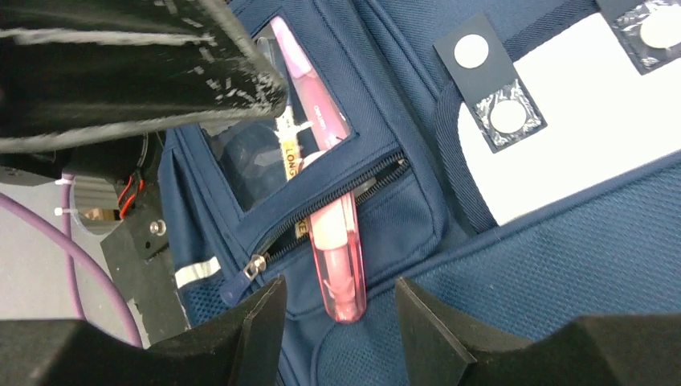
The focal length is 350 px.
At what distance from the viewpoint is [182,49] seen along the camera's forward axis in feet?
0.302

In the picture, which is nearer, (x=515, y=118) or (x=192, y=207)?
(x=515, y=118)

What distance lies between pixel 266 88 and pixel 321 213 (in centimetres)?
7.5

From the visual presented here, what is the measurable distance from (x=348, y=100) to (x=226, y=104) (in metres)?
0.085

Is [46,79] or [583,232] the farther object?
[583,232]

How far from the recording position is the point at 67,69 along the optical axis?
7.9 centimetres

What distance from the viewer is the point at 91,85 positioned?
8.2cm

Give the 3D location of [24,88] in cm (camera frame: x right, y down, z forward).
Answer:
(-6.8, -2.3, 7.3)

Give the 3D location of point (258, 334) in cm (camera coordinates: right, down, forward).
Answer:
(-2.3, 3.5, 9.0)

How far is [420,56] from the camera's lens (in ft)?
0.564

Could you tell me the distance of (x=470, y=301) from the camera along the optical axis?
15.6cm

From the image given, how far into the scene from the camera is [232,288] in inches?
8.31

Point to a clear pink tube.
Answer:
(337,257)

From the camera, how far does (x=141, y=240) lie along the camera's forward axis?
30.2 cm

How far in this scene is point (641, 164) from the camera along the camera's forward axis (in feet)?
0.449

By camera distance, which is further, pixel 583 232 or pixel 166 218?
pixel 166 218

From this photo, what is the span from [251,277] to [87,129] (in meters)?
0.133

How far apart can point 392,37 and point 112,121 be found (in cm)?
13.8
